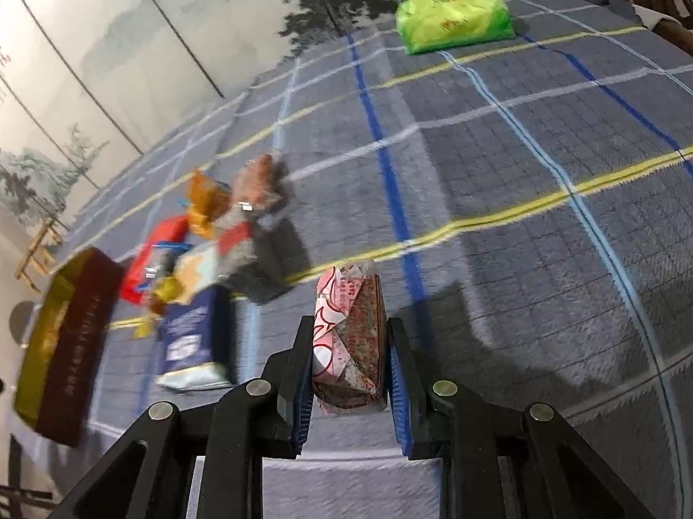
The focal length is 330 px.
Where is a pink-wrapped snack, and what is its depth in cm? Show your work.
Pixel: (349, 332)
Edge pixels: (313, 338), (384, 337)
Size in pixels = sqrt((384 - 313)^2 + (338 - 337)^2) = 71 px
Physical size: about 2.3 cm
Depth = focal length * physical size / size in pixels = 330 * 2.3 / 71 = 10.7 cm
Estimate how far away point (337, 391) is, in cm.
9.0
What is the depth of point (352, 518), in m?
0.104
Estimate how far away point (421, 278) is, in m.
0.166
